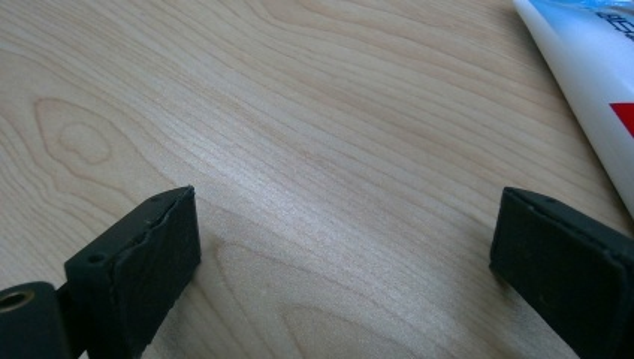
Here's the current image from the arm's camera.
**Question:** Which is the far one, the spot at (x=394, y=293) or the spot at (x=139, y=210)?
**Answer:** The spot at (x=394, y=293)

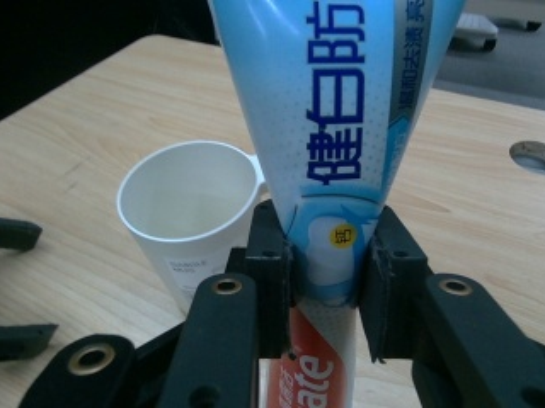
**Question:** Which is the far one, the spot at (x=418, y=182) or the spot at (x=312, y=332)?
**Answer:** The spot at (x=418, y=182)

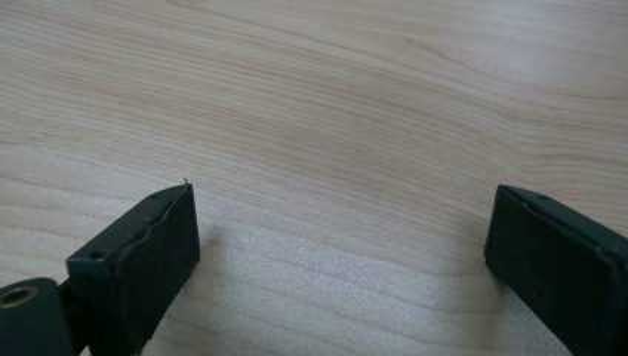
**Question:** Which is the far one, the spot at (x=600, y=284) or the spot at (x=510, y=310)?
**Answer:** The spot at (x=510, y=310)

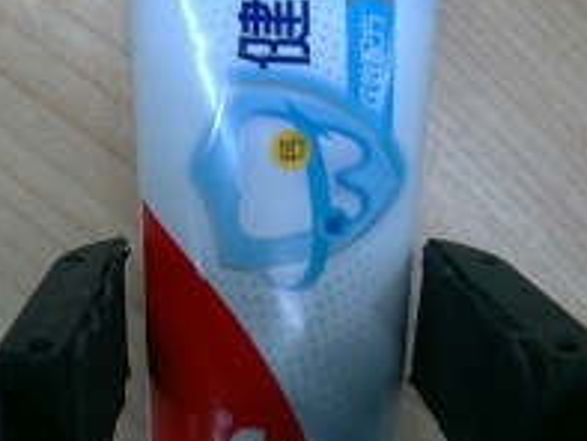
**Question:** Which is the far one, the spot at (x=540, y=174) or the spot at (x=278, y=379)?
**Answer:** The spot at (x=540, y=174)

